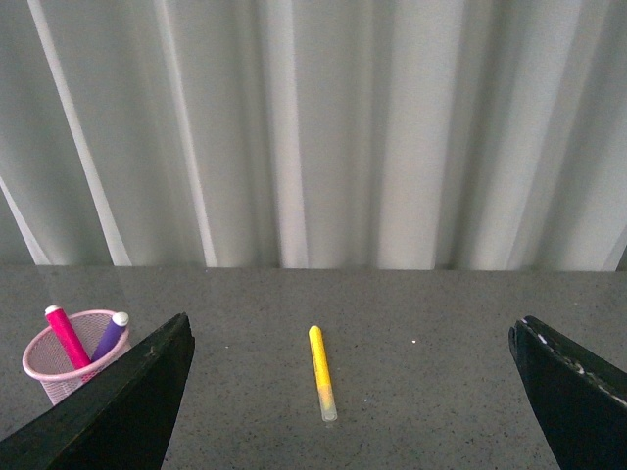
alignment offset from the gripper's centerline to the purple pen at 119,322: 0.19 m to the left / 0.18 m down
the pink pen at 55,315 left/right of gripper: Left
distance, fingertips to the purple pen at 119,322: 0.33 m
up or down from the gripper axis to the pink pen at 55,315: Down
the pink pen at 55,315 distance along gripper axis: 0.21 m
